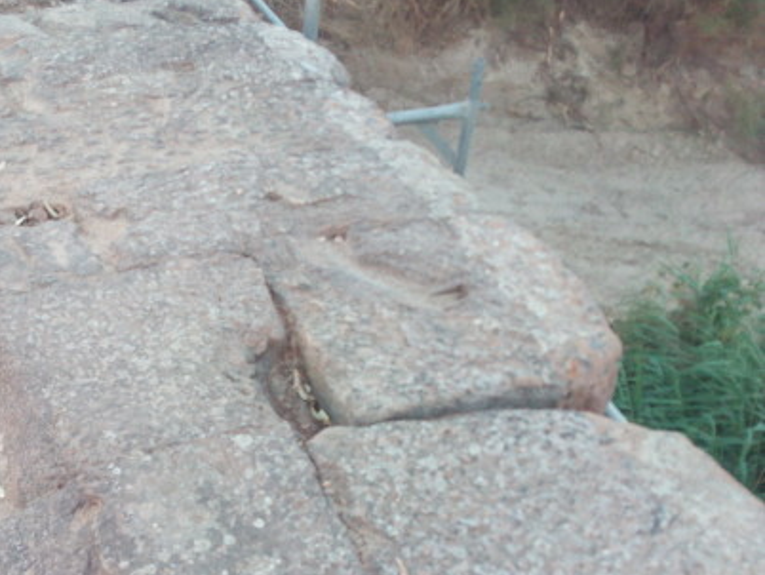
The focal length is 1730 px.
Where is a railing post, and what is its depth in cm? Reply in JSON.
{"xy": [469, 118], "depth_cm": 420.8}
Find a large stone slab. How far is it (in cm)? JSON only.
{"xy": [444, 324], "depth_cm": 290.0}
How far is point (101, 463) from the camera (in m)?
2.684
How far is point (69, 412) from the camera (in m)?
2.746
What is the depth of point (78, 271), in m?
2.981
